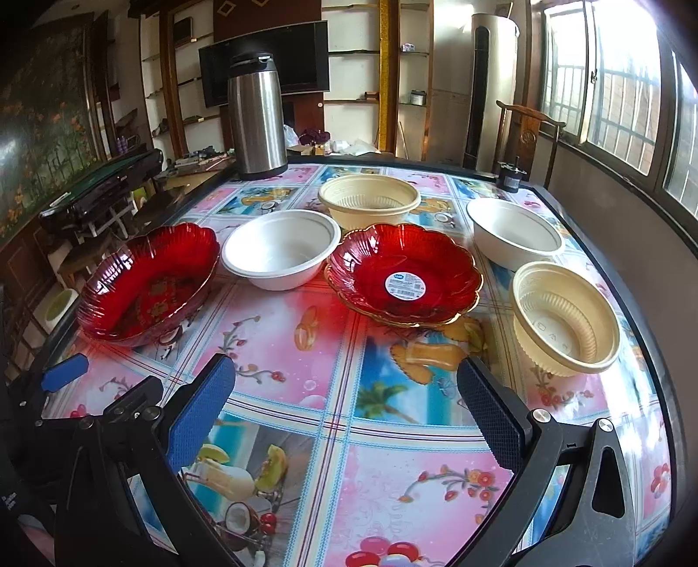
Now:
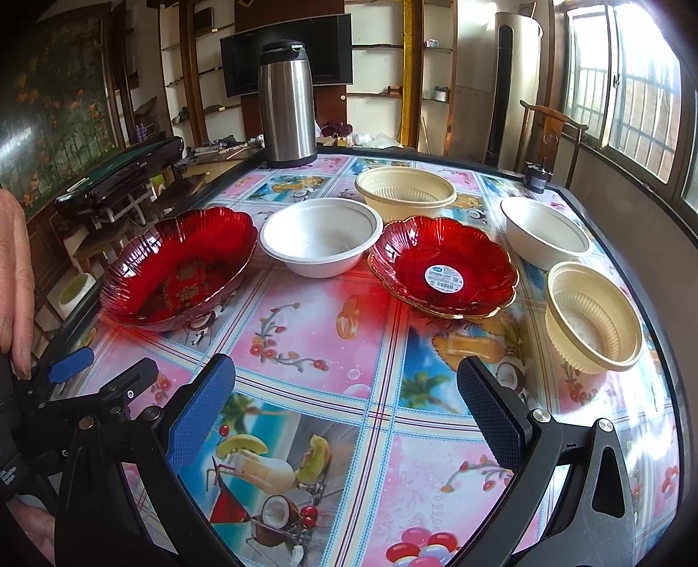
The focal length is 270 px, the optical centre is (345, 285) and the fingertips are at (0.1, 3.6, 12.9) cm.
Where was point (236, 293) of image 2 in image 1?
[202, 307]
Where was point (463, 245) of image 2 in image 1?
[426, 250]
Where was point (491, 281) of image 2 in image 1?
[453, 286]
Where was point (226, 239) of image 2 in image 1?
[193, 255]
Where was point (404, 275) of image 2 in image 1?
[363, 284]
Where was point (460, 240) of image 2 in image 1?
[423, 245]
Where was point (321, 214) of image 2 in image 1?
[282, 226]
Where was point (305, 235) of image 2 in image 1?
[267, 248]
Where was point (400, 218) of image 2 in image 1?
[361, 227]
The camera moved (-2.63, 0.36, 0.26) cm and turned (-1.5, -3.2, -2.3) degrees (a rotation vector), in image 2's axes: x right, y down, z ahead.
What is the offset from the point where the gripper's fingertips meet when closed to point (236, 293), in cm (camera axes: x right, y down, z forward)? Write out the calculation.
Same point in image 1: (202, 307)
Lens distortion: too large to triangulate
Depth by eye: about 27.3 cm
Right of the camera: about -11.7 cm
Down from the camera: about 0.8 cm
From the fingertips = (right, down, depth) - fingertips = (-11.7, 0.8, 27.3) - (0.1, 3.6, 12.9) = (-11.8, -2.8, 14.4) cm
Between the fingers? no
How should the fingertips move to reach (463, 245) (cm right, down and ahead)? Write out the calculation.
Same point in image 1: (426, 250)
Lens distortion: too large to triangulate
Depth by eye: about 30.1 cm
Right of the camera: about 14.2 cm
Down from the camera: about -4.9 cm
From the fingertips = (right, down, depth) - fingertips = (14.2, -4.9, 30.1) - (0.1, 3.6, 12.9) = (14.1, -8.5, 17.2) cm
Between the fingers? no
